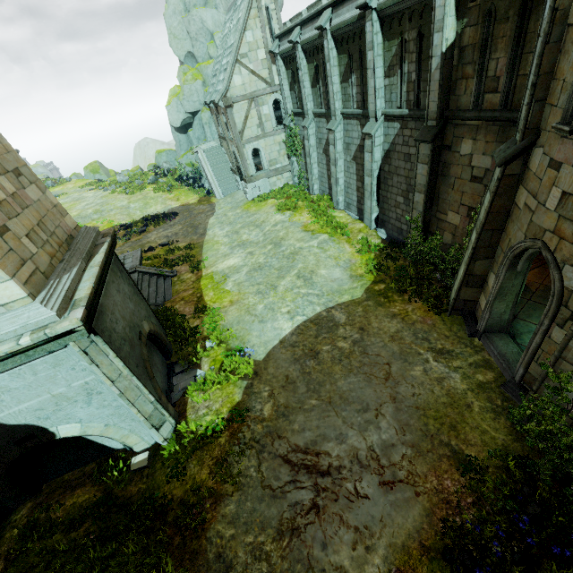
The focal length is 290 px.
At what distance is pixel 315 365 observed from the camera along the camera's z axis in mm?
9852

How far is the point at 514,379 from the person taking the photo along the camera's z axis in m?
7.86

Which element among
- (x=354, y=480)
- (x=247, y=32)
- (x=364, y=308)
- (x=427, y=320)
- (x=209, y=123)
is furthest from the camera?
(x=209, y=123)

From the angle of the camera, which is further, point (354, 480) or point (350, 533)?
point (354, 480)

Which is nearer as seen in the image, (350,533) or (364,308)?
(350,533)

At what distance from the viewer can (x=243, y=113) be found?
21.5 metres

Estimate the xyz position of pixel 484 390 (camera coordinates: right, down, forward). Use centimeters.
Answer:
(562, 296, 812)

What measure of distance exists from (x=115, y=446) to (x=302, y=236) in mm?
12744

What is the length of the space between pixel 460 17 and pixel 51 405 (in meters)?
15.4

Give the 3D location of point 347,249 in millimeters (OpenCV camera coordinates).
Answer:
(3269, -1981, 15273)

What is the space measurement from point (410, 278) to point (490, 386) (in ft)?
17.0

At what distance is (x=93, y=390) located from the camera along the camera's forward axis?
677 cm

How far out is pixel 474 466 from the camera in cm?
666

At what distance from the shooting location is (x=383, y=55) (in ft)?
39.0

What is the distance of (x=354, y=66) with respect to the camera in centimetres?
1377

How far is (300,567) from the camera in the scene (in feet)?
19.5

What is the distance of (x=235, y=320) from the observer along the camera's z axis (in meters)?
12.1

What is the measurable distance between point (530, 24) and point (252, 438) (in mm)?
13051

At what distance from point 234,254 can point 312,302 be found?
733 cm

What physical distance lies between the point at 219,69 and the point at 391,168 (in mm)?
18249

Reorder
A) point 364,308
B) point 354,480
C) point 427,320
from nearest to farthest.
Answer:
point 354,480 < point 427,320 < point 364,308

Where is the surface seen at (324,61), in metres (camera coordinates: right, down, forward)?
(2.09, -12.38, 15.76)
